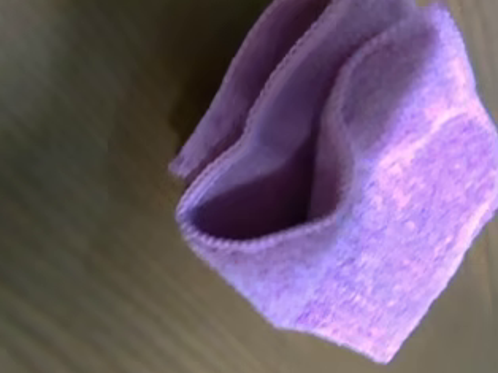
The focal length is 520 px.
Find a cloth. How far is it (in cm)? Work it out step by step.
Position in the image: (338, 162)
Edges: (252, 302), (445, 11)
Span in pixels = √((445 - 252)² + (302 - 11)²) = 349 px
Actual span ≈ 10.5 cm
Depth = focal length × actual span / span in pixels = 520 × 10.5 / 349 = 15.6 cm
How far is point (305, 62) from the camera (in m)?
0.147
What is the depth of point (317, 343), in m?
0.264
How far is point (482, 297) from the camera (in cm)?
34.3
